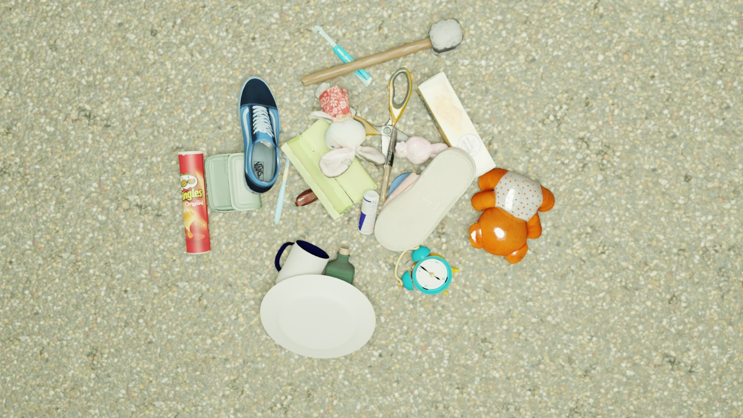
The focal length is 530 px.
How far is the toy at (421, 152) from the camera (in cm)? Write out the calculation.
Edges: (395, 154), (447, 146)
Real span across the view ≈ 10.7 cm
Span in the image = √((447 - 395)² + (154 - 146)²) = 53 px
Depth = focal length · real span / span in the image = 530 · 10.7 / 53 = 107.0 cm
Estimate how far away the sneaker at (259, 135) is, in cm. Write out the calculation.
Edges: (255, 76), (265, 192)
Real span across the view ≈ 22.8 cm
Span in the image = √((265 - 255)² + (192 - 76)²) = 116 px
Depth = focal length · real span / span in the image = 530 · 22.8 / 116 = 104.2 cm
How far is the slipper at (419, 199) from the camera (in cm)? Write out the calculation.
Edges: (470, 156), (382, 246)
Real span across the view ≈ 25.0 cm
Span in the image = √((470 - 382)² + (246 - 156)²) = 126 px
Depth = focal length · real span / span in the image = 530 · 25.0 / 126 = 105.2 cm
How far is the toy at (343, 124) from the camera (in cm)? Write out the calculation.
Edges: (322, 83), (344, 172)
Real span across the view ≈ 17.9 cm
Span in the image = √((344 - 322)² + (172 - 83)²) = 92 px
Depth = focal length · real span / span in the image = 530 · 17.9 / 92 = 103.1 cm
